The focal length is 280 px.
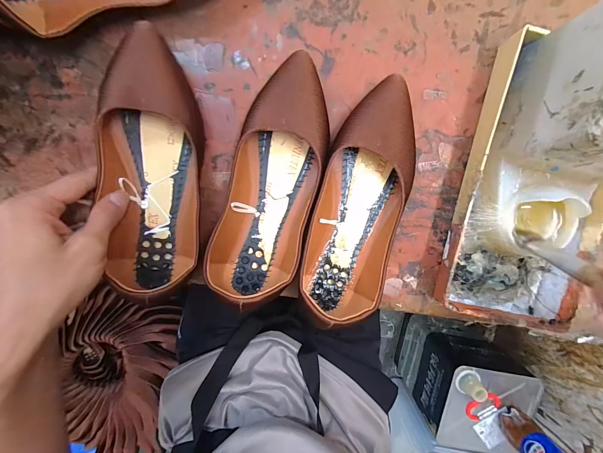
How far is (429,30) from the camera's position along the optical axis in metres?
0.29

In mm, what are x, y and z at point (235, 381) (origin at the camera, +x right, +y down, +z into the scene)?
(-87, 203, 370)

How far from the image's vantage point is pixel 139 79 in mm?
251

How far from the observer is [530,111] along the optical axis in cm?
25.0

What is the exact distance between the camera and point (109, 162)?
0.844 ft

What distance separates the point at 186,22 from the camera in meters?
0.29

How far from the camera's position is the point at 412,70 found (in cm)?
29.6

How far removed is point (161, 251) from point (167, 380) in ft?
0.73

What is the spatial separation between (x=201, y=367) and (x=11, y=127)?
0.35 m

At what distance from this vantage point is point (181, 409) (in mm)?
362

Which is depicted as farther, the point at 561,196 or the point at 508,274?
the point at 508,274

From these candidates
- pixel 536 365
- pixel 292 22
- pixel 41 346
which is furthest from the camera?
pixel 536 365

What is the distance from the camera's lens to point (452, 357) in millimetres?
785

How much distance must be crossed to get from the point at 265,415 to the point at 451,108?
42.0 cm

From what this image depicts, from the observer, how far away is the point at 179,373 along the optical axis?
1.299 ft

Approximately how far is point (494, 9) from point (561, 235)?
240 millimetres

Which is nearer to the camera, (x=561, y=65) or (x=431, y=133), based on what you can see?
(x=561, y=65)

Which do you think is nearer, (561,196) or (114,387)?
(561,196)

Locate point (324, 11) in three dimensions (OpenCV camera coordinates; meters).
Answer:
(0.024, -0.219, 0.287)

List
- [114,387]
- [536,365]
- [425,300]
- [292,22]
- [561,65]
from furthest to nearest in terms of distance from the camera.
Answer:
[114,387] > [536,365] > [425,300] > [292,22] > [561,65]

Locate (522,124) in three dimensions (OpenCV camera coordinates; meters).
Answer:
(0.200, -0.093, 0.255)

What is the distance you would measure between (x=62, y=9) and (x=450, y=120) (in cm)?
39.2

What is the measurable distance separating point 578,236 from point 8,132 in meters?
0.60
